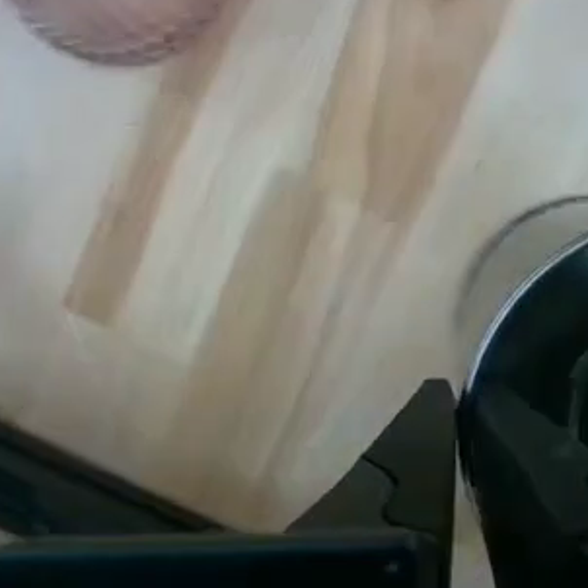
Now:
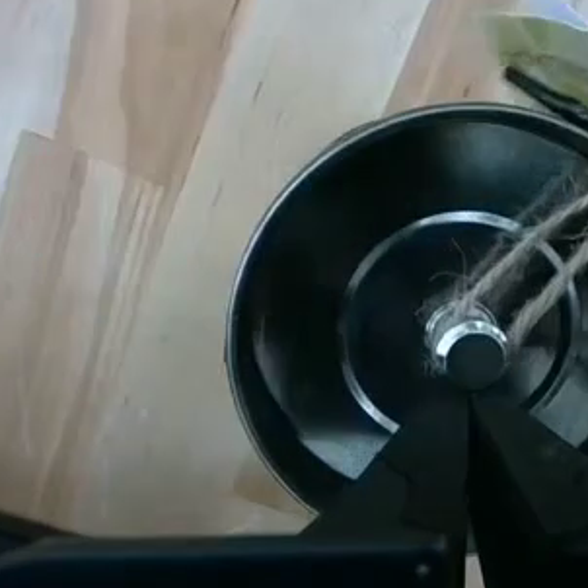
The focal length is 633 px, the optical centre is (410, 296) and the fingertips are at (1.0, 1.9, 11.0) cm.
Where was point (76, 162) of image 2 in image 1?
[319, 196]
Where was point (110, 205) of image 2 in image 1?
[343, 235]
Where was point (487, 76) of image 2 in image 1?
out of view
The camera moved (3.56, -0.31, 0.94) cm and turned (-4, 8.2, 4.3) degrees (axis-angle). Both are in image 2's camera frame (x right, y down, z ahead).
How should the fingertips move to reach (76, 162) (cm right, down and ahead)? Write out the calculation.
Match in image 1: (319, 196)
Lens distortion: small
Corrected for the turn = (319, 196) rotated by (4, -8.2, -4.3) degrees = (213, 157)
Shift in x = 213 - 76 = 137 px
Pixels from centre = 213 - 410 = -197 px
Depth = (focal length · move right - pixels from centre · move ahead) / shift = (633 · 3.56 - (-197) · 0.94) / 137 = (2253.48 - (-185.18)) / 137 = 2438.66 / 137 = 17.8 cm
Right of the camera = (x - centre x) · depth / focal length = (76 - 410) · 17.8 / 633 = -9.4 cm
Down from the camera = (y - centre y) · depth / focal length = (162 - 296) · 17.8 / 633 = -3.8 cm
From the fingertips = (right, down, depth) - fingertips = (-9.4, -3.8, 17.8) - (1.0, 1.9, 11.0) = (-10.4, -5.7, 6.8) cm
Between the fingers? no
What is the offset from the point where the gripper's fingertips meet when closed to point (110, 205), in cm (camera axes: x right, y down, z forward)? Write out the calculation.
Match in image 1: (343, 235)
Lens distortion: small
Corrected for the turn = (343, 235) rotated by (4, -8.2, -4.3) degrees = (242, 197)
Shift in x = 242 - 110 = 132 px
Pixels from centre = 242 - 410 = -168 px
Depth = (focal length · move right - pixels from centre · move ahead) / shift = (633 · 3.56 - (-168) · 0.94) / 132 = (2253.48 - (-157.92)) / 132 = 2411.4 / 132 = 18.3 cm
Right of the camera = (x - centre x) · depth / focal length = (110 - 410) · 18.3 / 633 = -8.7 cm
Down from the camera = (y - centre y) · depth / focal length = (205 - 296) · 18.3 / 633 = -2.6 cm
From the fingertips = (right, down, depth) - fingertips = (-8.7, -2.6, 18.3) - (1.0, 1.9, 11.0) = (-9.7, -4.5, 7.3) cm
Between the fingers? no
